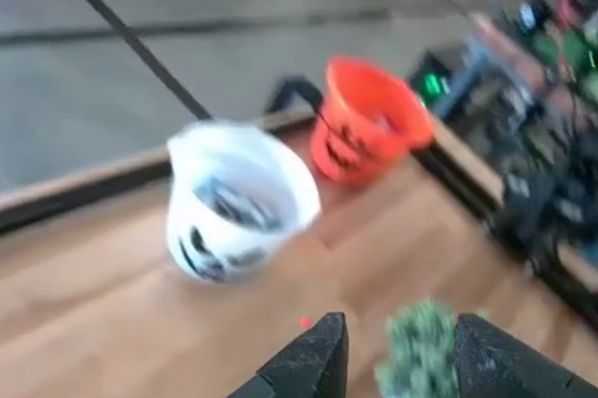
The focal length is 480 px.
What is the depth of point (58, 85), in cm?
171.3
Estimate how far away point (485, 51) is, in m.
1.825
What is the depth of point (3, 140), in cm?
146.8
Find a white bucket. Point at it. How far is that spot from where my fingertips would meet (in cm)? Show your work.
Where the fingertips would meet: pixel (406, 339), depth: about 11.0 cm
White bucket: pixel (245, 193), depth: about 55.7 cm
Ahead = object depth - fingertip depth = 55.7 - 11.0 = 44.7 cm
Right of the fingertips: about -14.5 cm
Down from the fingertips: about -9.0 cm
Straight-line distance = sqrt(ahead^2 + right^2 + down^2) = sqrt(44.7^2 + (-14.5)^2 + (-9.0)^2) = 47.8 cm
